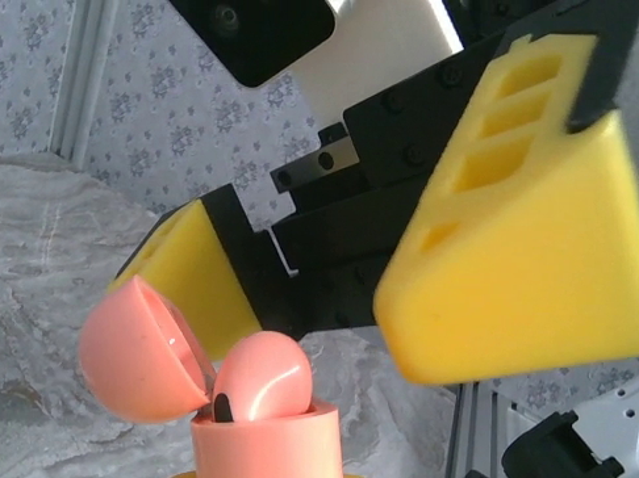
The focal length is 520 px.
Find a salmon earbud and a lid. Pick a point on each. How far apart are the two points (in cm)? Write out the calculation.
Salmon earbud: at (263, 384), depth ≈ 7.0 cm
Lid: at (146, 367), depth ≈ 8.4 cm
Difference across the image ≈ 1.9 cm
Depth difference = 8.4 - 7.0 = 1.4 cm
Straight-line distance = √(difference across the image² + depth difference²) = √(1.9² + 1.4²) = 2.4 cm
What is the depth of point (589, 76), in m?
0.07
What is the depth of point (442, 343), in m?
0.07
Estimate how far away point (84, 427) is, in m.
0.41
